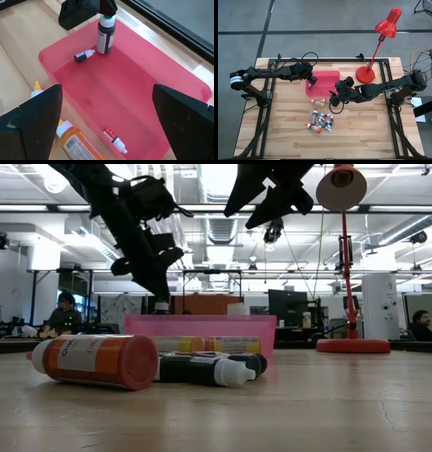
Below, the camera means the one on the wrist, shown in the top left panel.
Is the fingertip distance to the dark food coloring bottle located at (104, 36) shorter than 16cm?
No
